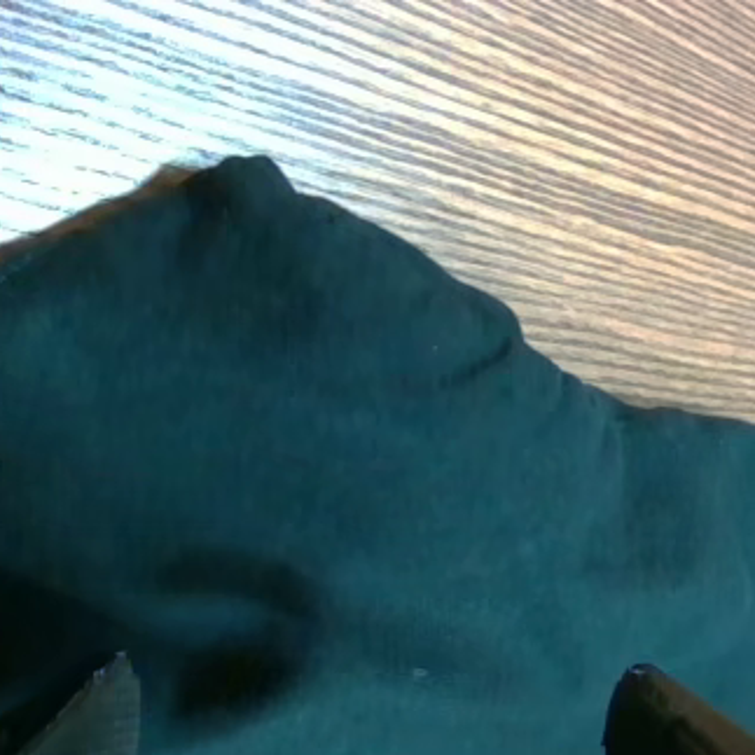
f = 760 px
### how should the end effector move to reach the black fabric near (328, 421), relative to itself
left: 1.0 cm, up: 0.5 cm and forward: 6.7 cm

